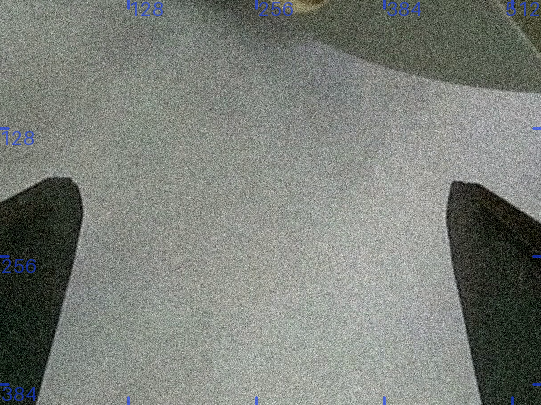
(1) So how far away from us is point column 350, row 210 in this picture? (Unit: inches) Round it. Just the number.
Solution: 12
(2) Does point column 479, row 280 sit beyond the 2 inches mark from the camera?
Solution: Yes.
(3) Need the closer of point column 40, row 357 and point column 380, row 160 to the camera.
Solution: point column 40, row 357
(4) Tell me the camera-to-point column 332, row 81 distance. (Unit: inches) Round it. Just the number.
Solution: 11
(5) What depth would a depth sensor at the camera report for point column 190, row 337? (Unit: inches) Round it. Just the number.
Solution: 9
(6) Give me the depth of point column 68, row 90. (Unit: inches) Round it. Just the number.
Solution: 8
